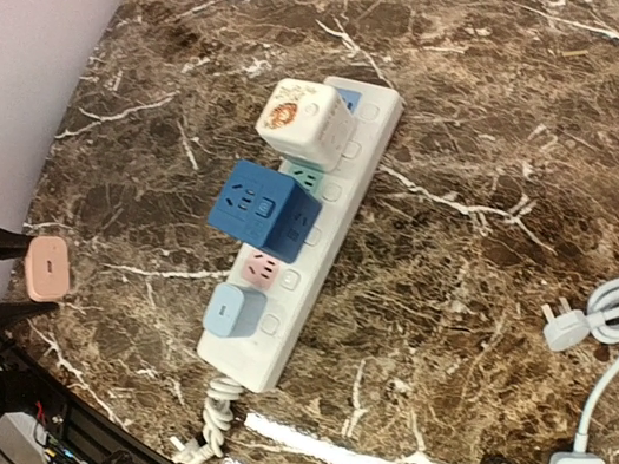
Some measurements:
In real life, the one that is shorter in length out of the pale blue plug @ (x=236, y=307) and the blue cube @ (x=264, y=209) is the pale blue plug.
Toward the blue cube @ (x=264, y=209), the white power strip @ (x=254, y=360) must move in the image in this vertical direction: up.
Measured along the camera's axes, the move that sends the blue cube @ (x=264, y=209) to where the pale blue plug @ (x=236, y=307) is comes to 0.024 metres left, 0.073 metres down and 0.018 metres forward.
